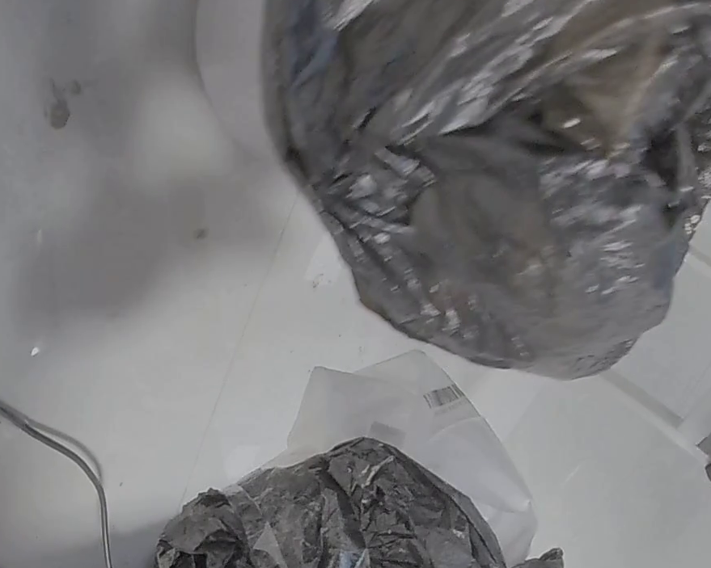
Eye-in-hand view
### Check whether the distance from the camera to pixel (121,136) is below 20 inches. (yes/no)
Yes.

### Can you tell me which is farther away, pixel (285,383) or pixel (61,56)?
Pixel (285,383).

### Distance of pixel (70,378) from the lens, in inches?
10.1 inches.

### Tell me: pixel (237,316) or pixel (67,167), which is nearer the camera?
Pixel (67,167).

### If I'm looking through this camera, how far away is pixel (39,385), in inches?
9.4 inches.

